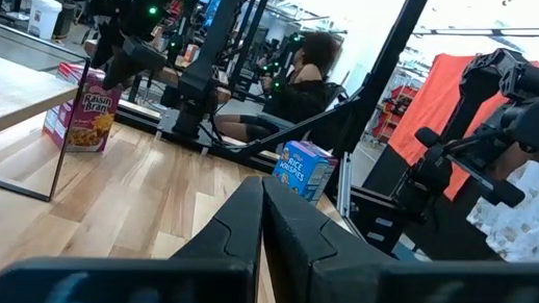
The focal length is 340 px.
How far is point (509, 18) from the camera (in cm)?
312.0
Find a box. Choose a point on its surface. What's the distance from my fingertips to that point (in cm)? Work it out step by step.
Where the fingertips would meet: at (265, 193), depth ≈ 11.0 cm
Box: at (307, 163), depth ≈ 57.7 cm
Ahead = object depth − fingertip depth = 57.7 − 11.0 = 46.7 cm
Right of the fingertips ≈ 11.5 cm
Down from the fingertips ≈ 3.2 cm
Distance = √(ahead² + right² + down²) = √(46.7² + 11.5² + 3.2²) = 48.2 cm
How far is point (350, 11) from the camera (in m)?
4.72
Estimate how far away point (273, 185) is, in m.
0.10
